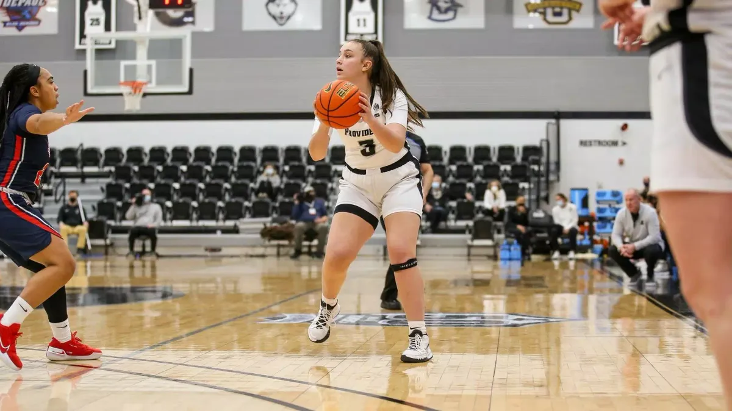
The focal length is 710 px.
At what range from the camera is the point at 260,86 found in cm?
1983

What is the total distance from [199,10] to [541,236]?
11258mm

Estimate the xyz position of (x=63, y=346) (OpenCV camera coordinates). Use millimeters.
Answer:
(-1650, 768, 3879)

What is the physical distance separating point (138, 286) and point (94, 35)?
8.48 m

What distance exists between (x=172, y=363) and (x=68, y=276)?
2.35 ft

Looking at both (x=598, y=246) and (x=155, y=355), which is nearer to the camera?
(x=155, y=355)

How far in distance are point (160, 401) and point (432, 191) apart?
13.5 meters

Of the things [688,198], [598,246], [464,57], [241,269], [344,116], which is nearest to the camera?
[688,198]

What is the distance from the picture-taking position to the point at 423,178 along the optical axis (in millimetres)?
5844

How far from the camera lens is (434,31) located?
19422 mm

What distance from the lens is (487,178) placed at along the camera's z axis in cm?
1755

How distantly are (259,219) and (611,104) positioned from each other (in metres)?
9.90

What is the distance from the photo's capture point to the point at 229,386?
10.5 ft

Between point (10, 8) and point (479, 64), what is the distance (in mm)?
13384

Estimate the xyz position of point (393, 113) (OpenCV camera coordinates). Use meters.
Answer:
(0.15, -0.52, 3.97)

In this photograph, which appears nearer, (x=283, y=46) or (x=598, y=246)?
(x=598, y=246)

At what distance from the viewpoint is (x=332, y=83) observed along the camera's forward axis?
3.83m

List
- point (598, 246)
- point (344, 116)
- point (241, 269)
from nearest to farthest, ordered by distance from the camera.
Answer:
point (344, 116), point (241, 269), point (598, 246)

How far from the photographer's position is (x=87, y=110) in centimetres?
404

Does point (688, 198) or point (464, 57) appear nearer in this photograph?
point (688, 198)

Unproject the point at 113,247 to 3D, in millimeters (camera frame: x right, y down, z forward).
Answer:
(-5973, 1001, 16781)

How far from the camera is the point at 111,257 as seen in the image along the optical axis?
15.7 metres

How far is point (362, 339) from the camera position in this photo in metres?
4.63
